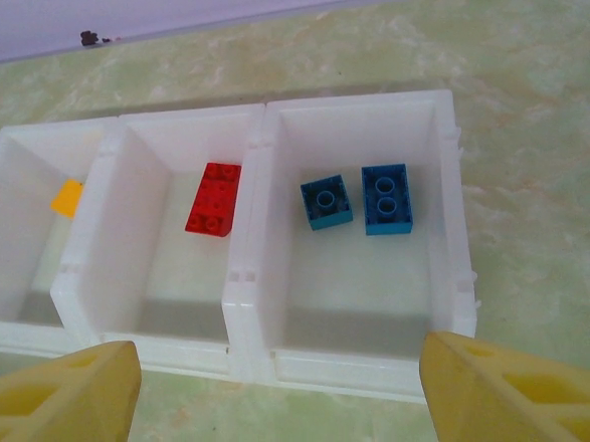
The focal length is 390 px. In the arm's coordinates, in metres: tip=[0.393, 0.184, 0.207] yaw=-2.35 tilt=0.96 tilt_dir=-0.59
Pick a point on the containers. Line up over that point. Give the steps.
Containers: at (248, 291)
Spot straight below the gripper: (348, 387)
Offset right in the image ≈ -0.046 m
Offset up in the image ≈ 0.049 m
Image right, in the arm's axes = (cos(yaw), sin(yaw)) = (cos(-2.35), sin(-2.35)) = (-0.703, -0.711)
Image up, in the arm's axes = (-sin(yaw), cos(yaw)) = (0.711, -0.703)
Move = offset right × image right + offset up × image up = -0.046 × (-0.703, -0.711) + 0.049 × (0.711, -0.703) = (0.067, -0.002) m
Goal = tip + move = (0.393, 0.184) + (0.067, -0.002) = (0.460, 0.182) m
Distance to move = √(0.067² + (-0.002)²) = 0.067 m
Lined up before the move (within 0.02 m)? 0.067 ≥ 0.02, so no
